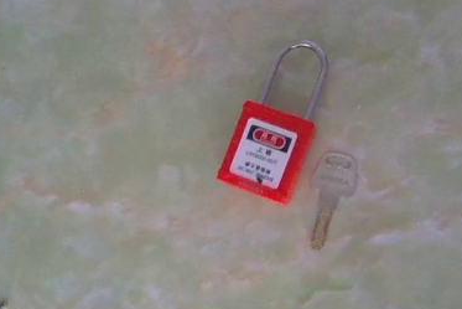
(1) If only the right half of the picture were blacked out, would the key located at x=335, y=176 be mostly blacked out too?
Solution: yes
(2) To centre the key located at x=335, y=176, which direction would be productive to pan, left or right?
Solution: right
